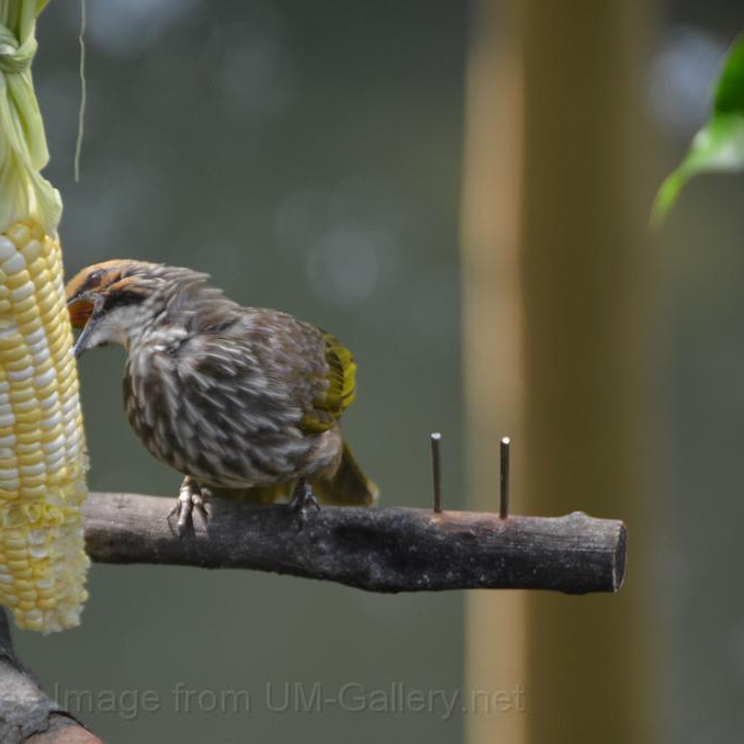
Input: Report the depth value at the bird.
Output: 0.755 m
